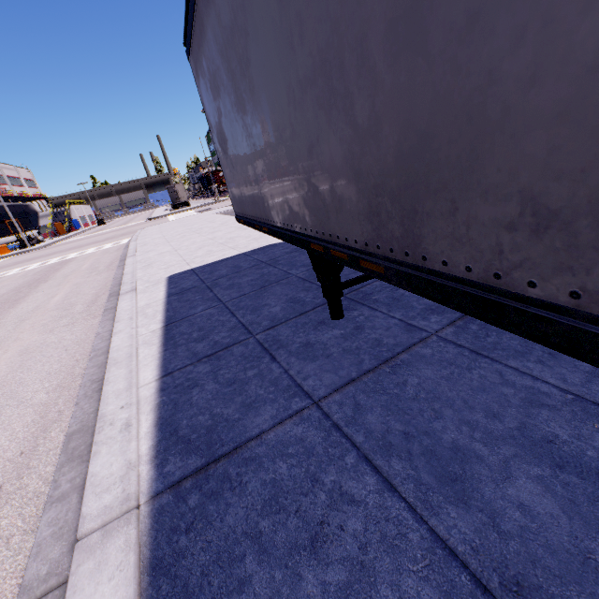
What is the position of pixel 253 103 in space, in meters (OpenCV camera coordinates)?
(-0.43, -1.84, 2.80)

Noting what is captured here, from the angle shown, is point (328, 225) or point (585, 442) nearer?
point (585, 442)

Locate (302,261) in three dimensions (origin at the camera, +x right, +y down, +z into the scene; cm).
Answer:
(6, -71, 560)

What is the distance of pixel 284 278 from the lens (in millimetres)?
4961

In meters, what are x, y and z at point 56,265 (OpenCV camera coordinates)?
(-13.00, -1.83, 16.03)

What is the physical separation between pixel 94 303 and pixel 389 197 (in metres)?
7.89

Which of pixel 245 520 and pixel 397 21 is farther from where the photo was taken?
pixel 245 520

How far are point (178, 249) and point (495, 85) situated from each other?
410 inches

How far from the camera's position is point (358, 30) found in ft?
4.25

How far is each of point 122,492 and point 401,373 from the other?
6.69ft

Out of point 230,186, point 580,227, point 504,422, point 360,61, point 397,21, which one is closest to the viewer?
point 580,227

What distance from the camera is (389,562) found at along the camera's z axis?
50.3 inches

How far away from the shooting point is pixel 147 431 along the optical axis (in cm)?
234

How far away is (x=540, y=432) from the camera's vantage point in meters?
1.64

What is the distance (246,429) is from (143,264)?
8.35 m

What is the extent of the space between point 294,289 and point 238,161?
194 cm

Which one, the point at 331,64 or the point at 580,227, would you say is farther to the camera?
the point at 331,64

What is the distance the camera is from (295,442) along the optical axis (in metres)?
1.95

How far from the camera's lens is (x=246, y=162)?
3.74 meters

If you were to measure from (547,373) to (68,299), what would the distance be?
1017 centimetres

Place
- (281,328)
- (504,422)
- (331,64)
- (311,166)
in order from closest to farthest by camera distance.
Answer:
1. (331,64)
2. (504,422)
3. (311,166)
4. (281,328)

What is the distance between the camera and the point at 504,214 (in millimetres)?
986

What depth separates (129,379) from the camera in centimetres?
307
